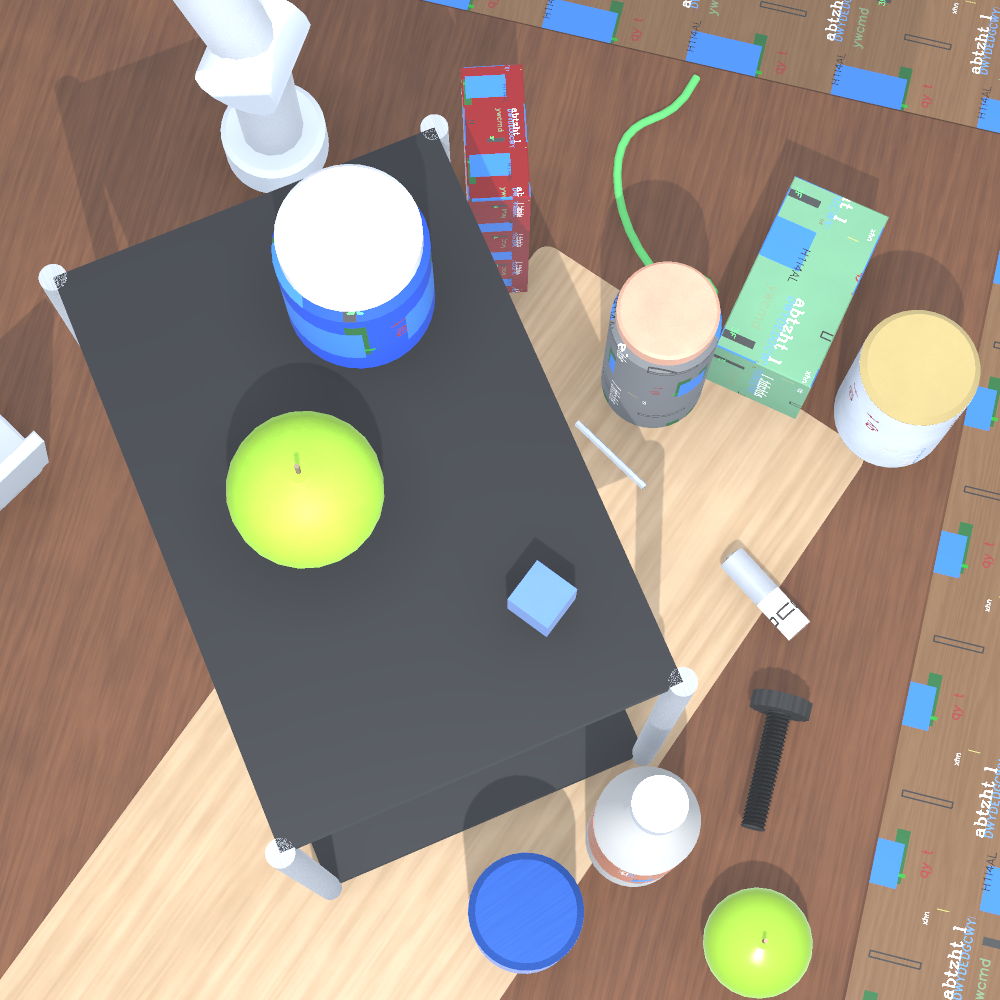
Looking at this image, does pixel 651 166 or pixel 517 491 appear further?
pixel 651 166

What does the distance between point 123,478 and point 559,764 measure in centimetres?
34.2

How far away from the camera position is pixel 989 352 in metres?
2.25

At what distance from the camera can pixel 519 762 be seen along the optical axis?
4.296 feet

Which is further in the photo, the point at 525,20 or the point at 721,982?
the point at 525,20

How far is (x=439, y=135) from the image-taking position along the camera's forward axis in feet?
3.60

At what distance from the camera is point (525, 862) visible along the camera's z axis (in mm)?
1186

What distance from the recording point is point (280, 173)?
1.38m

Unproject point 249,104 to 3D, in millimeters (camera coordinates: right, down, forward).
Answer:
(-154, -244, 1282)

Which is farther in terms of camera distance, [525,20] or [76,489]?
[525,20]

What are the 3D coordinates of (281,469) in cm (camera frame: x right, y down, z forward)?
(-10.3, -1.4, 98.1)

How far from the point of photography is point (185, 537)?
104.5 centimetres

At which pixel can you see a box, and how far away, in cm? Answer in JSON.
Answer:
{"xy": [498, 165], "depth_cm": 123.6}

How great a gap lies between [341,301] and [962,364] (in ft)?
1.52

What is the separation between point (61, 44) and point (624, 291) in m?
0.47

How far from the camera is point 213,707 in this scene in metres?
1.33

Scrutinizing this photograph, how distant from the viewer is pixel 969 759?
2147mm

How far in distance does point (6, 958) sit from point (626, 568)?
1.685 ft
